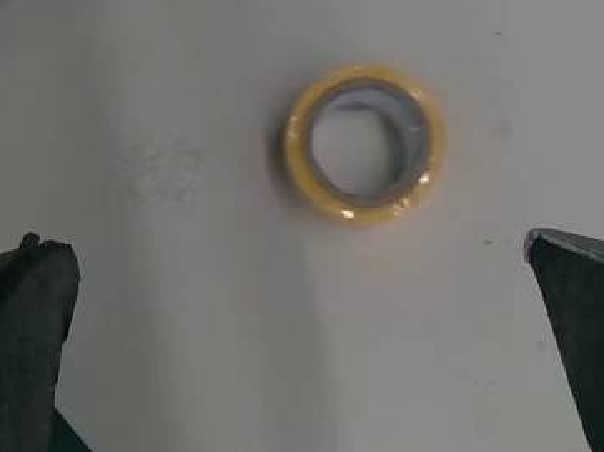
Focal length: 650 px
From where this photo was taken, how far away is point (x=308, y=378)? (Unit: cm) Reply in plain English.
Its depth is about 15.4 centimetres.
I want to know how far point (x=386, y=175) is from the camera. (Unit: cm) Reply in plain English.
Roughly 16.1 centimetres from the viewpoint.
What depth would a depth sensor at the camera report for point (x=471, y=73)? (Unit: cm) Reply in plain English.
About 16.6 centimetres from the camera.
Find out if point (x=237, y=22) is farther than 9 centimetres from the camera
yes
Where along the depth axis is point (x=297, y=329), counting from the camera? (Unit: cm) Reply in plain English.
Around 15.6 centimetres.
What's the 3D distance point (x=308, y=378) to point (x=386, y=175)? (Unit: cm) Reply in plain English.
Just about 5.2 centimetres.
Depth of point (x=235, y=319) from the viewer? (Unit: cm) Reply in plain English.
Its depth is about 15.6 centimetres.
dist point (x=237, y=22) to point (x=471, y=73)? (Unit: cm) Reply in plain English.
6.1 centimetres or so.
